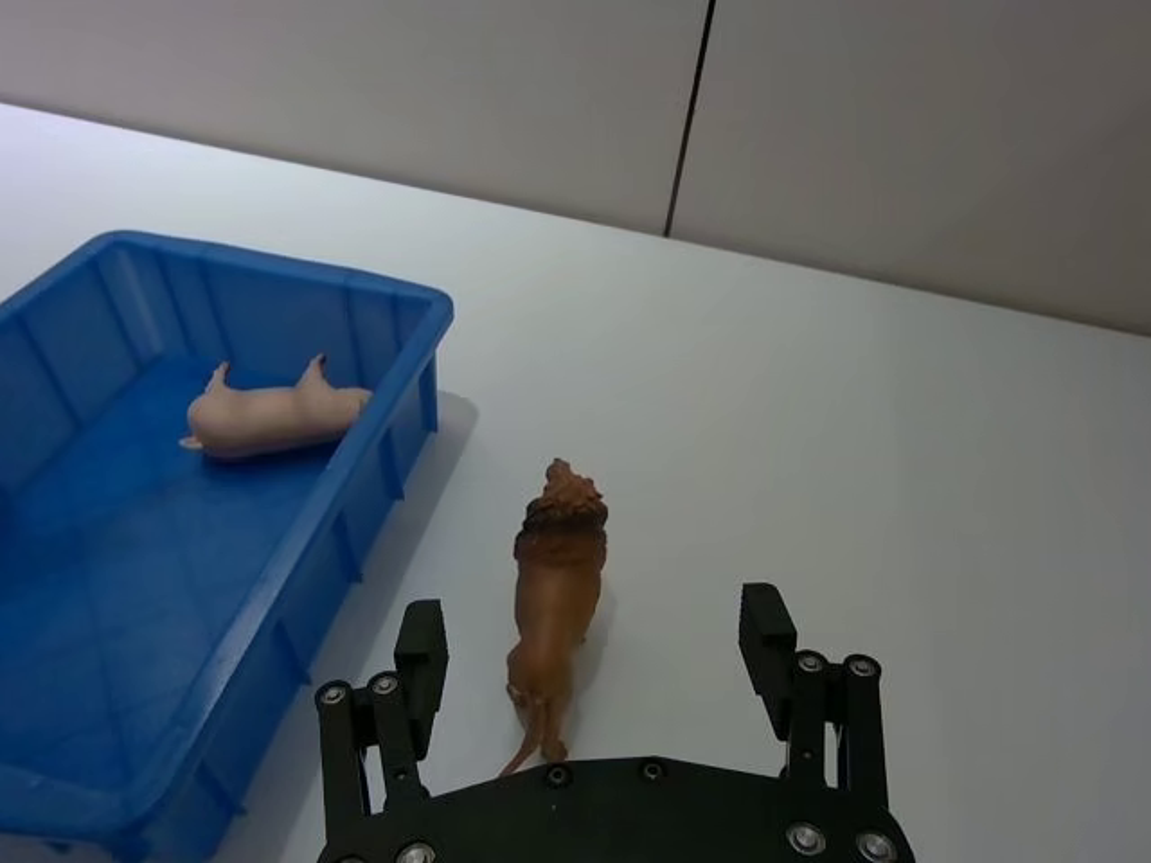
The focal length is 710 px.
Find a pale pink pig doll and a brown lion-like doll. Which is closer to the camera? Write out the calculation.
Pale pink pig doll: at (276, 419), depth ≈ 33.0 cm
Brown lion-like doll: at (554, 603), depth ≈ 24.1 cm
Depths: 24.1 < 33.0
Answer: brown lion-like doll
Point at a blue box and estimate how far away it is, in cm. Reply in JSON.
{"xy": [108, 613], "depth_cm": 28.1}
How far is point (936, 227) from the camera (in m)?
0.491
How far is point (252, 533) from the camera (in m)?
0.314
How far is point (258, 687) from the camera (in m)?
0.229
